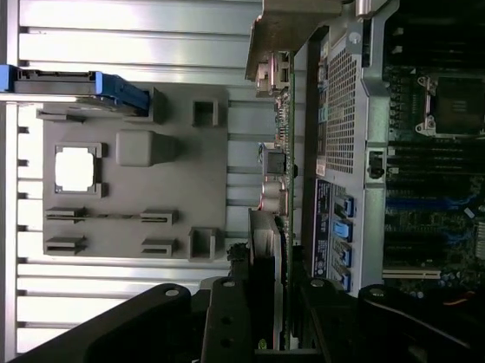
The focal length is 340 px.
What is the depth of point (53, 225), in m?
0.403
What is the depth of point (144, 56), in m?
0.408
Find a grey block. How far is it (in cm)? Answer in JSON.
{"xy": [140, 148], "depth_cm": 26.6}
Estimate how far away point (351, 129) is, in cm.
27.7
